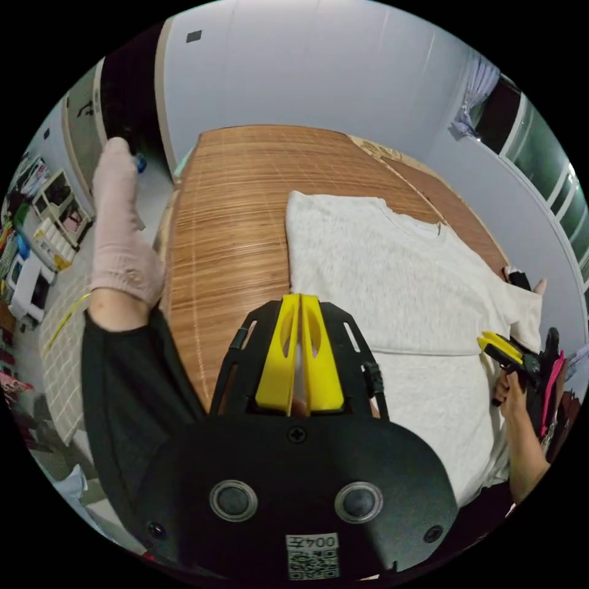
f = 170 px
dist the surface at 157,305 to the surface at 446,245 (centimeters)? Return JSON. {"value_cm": 74.2}
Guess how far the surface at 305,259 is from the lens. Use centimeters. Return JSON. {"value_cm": 26.5}
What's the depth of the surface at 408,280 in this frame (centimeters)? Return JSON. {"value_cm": 31.0}
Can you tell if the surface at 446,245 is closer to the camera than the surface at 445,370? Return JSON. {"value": false}
